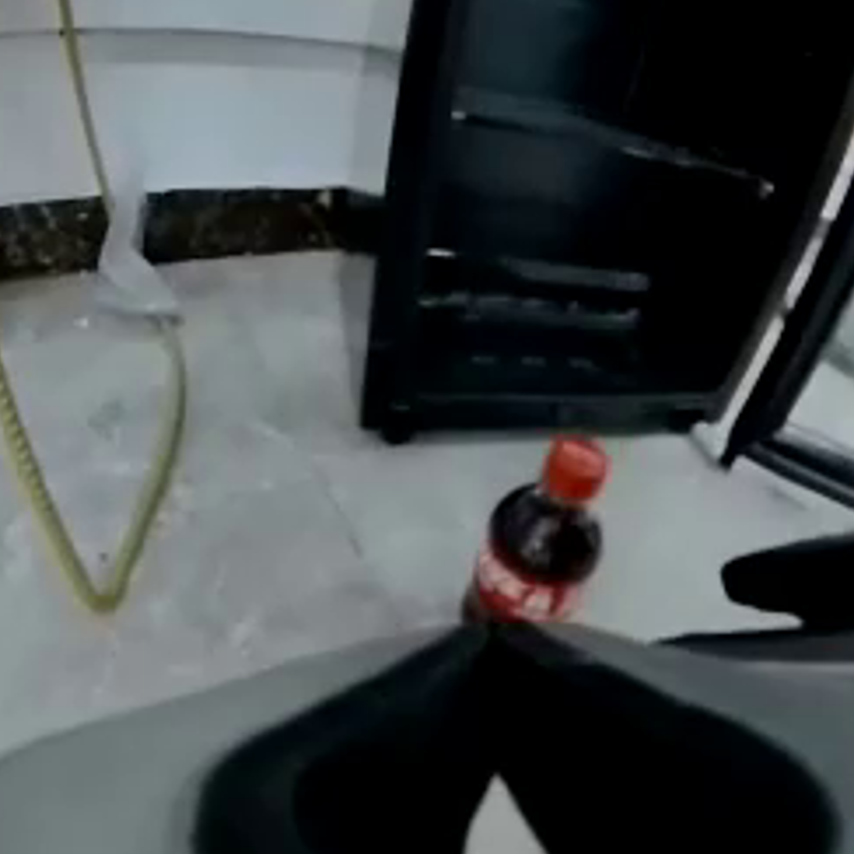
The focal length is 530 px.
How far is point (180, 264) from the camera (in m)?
0.677
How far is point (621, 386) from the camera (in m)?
0.498
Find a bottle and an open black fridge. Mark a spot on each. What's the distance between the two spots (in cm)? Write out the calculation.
Bottle: pixel (540, 544), depth ≈ 25.1 cm
Open black fridge: pixel (680, 1), depth ≈ 53.9 cm
Offset across the image ≈ 56.6 cm
Depth offset = 53.9 − 25.1 = 28.8 cm
Total distance = √(offset across the image² + depth offset²) = √(56.6² + 28.8²) = 63.5 cm
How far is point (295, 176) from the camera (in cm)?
72.1
